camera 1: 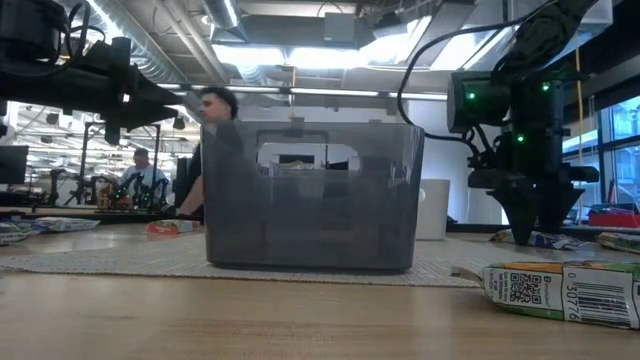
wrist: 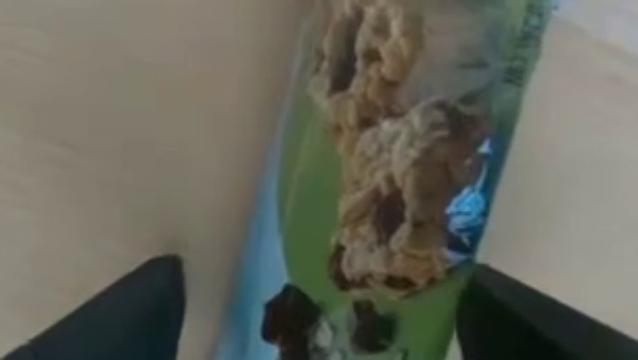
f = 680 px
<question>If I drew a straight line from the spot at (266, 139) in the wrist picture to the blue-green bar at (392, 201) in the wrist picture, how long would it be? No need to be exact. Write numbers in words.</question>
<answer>twenty-five millimetres</answer>
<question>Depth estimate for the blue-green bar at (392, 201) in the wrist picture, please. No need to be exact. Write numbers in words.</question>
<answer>eighty-seven millimetres</answer>
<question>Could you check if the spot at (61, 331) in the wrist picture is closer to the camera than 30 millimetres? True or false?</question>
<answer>false</answer>
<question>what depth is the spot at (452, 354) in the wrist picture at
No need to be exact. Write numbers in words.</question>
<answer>one hundred nineteen millimetres</answer>
